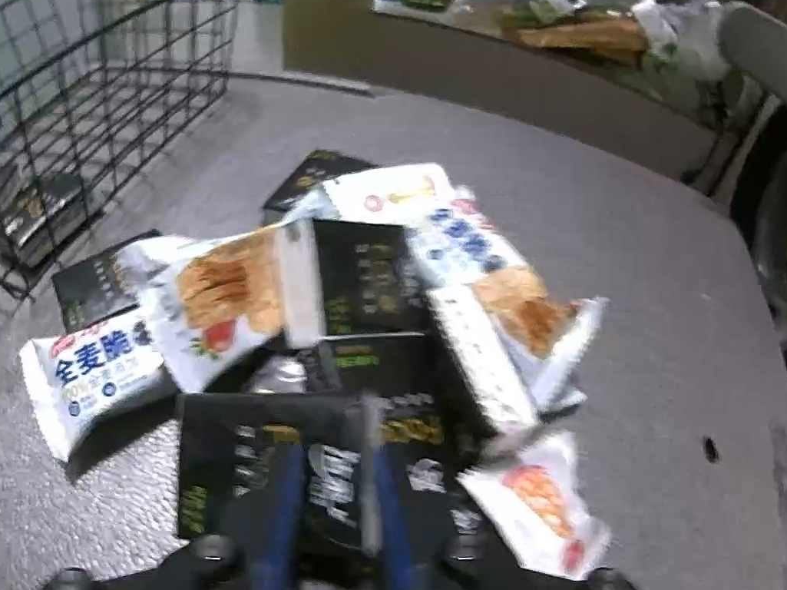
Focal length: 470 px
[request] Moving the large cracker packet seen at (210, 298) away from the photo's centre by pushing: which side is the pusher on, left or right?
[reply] right
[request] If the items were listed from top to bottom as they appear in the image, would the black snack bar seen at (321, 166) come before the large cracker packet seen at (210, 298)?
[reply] yes
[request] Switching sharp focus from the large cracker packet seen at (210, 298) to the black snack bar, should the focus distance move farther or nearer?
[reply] farther
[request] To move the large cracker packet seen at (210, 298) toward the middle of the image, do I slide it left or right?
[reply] right
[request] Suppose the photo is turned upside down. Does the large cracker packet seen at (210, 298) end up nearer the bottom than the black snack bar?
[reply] no
